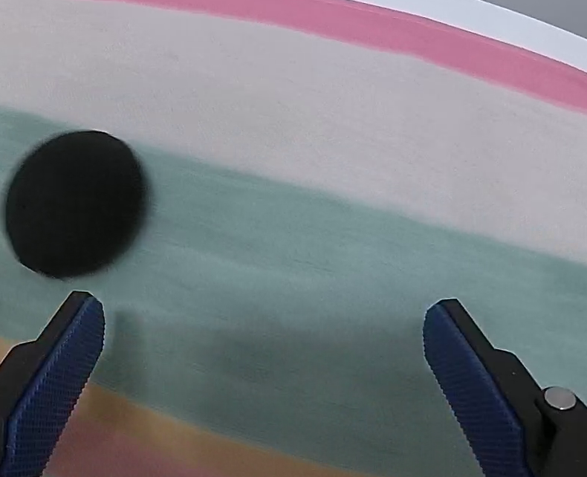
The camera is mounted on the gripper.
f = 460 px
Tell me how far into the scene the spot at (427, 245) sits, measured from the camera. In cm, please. 14.7
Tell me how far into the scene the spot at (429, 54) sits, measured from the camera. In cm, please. 18.7
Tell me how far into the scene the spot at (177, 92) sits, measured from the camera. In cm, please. 16.9
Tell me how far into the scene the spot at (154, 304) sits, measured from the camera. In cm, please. 13.3
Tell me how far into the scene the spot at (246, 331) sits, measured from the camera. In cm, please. 13.2
